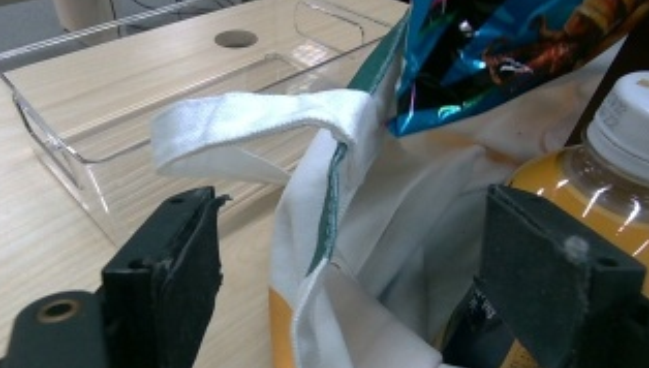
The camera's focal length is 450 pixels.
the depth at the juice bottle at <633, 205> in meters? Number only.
0.121
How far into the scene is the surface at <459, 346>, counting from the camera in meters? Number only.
0.189
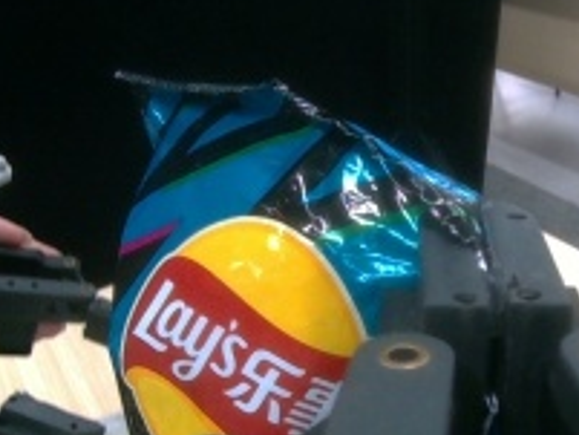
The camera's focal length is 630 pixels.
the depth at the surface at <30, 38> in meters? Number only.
1.253
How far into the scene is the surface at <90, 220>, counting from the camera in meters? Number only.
1.458
